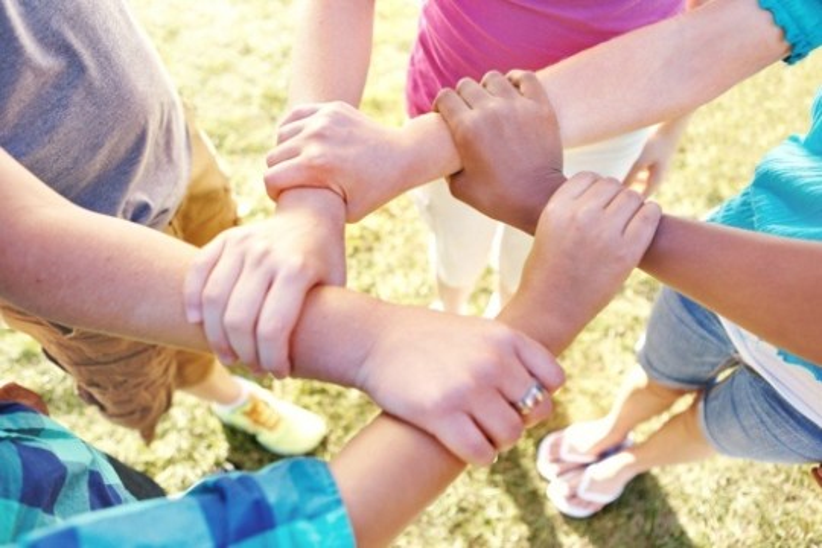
What's the depth of the white flip flop located at (x=570, y=454) in this frame (feet)? Reply in plain English. I'd say 7.7 ft.
What's the depth of the spot at (x=576, y=382) in this frame (feet)? Reply in plain English. I'd say 8.4 ft.
What's the depth of the spot at (x=90, y=86) in this frame (feet)? Reply in plain English. I'd say 5.2 ft.
What's the depth of the spot at (x=806, y=29) in this frame (feet)? Reply in plain English. I'd say 5.0 ft.
What's the depth of the spot at (x=792, y=340) in this frame (feet)? Reply in plain English. I'd say 4.7 ft.
What's the length of the vector from the spot at (x=792, y=340) to the white flip flop located at (x=570, y=454) (feet)? Reply in plain English. It comes to 3.2 ft.
